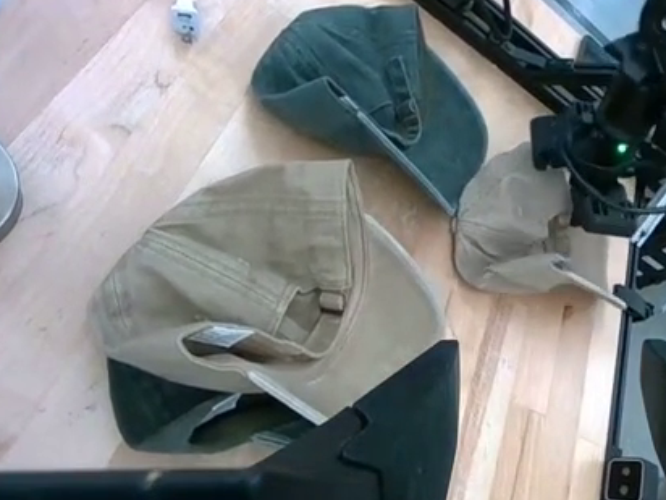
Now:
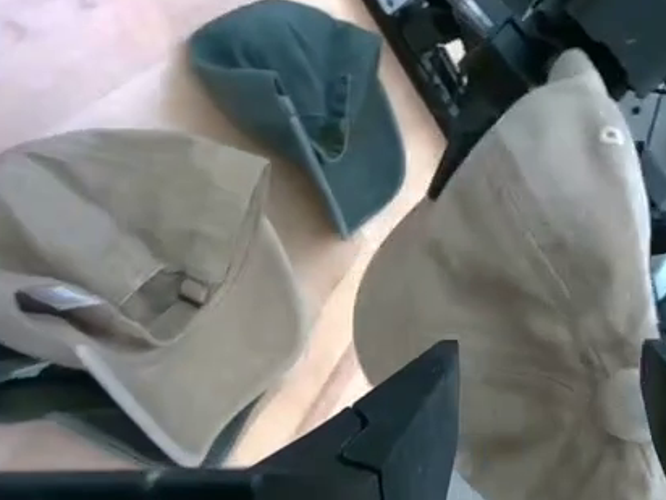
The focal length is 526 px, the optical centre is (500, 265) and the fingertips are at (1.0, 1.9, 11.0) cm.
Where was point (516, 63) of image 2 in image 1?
out of view
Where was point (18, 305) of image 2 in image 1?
[190, 351]
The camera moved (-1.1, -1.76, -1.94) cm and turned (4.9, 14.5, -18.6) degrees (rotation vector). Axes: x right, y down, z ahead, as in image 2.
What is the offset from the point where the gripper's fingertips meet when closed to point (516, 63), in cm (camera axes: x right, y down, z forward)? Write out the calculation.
Match in image 1: out of view, so can't triangulate
Estimated depth: about 24.6 cm
Right of the camera = (x - centre x) * depth / focal length = (516 - 500) * 24.6 / 526 = 0.7 cm
Down from the camera = (y - centre y) * depth / focal length = (63 - 265) * 24.6 / 526 = -9.4 cm
Offset = (right, down, depth) - fingertips = (0.7, -9.4, 24.6) - (1.0, 1.9, 11.0) = (-0.3, -11.3, 13.6) cm
Would closing now pinch that exact spot? no
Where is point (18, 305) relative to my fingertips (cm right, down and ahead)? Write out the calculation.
Match in image 1: (190, 351)
Lens distortion: small
Without the rotation = (190, 351) rotated by (-4.9, -14.5, 18.6) degrees = (-53, 268)
Shift in x = -53 - 18 = -71 px
Pixels from centre = -53 - 500 = -553 px
Depth = (focal length * move right - pixels from centre * move ahead) / shift = (526 * (-1.1) - (-553) * (-1.94)) / (-71) = (-578.6 - 1072.82) / (-71) = -1651.42 / (-71) = 23.3 cm
Right of the camera: about -21.7 cm
Down from the camera: about 1.7 cm
Offset = (right, down, depth) - fingertips = (-21.7, 1.7, 23.3) - (1.0, 1.9, 11.0) = (-22.7, -0.2, 12.3) cm
Would closing now pinch that exact spot? no
